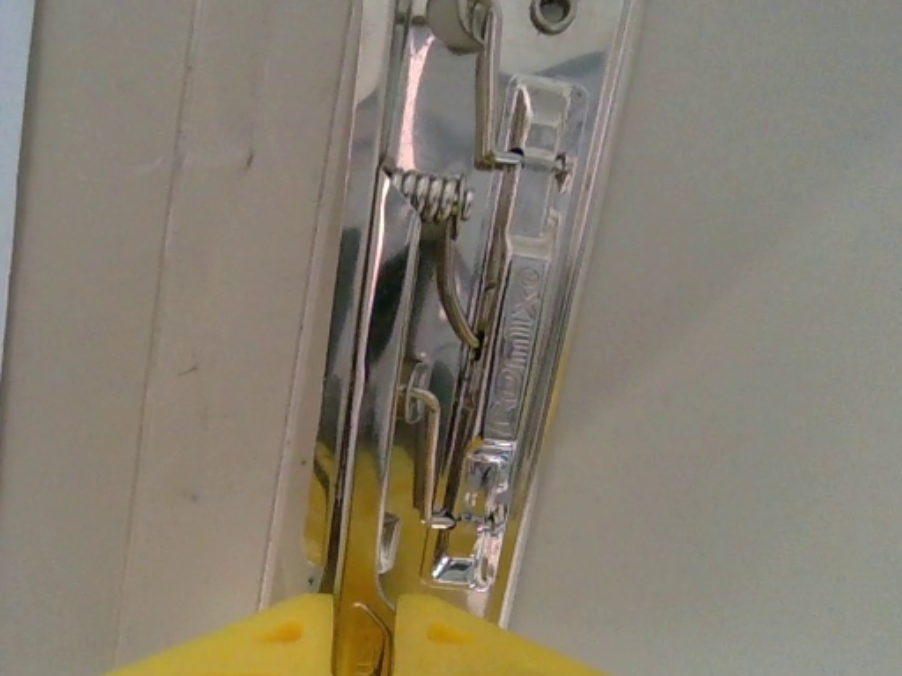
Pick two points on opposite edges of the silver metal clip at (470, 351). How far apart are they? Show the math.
True span ≈ 3.0 cm
Edge pixels: (332, 336), (560, 361)
Span in pixels = sqrt((560 - 332)^2 + (361 - 336)^2) = 229 px
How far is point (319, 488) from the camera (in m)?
0.092
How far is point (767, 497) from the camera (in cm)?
10.2
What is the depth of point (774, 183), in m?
0.095
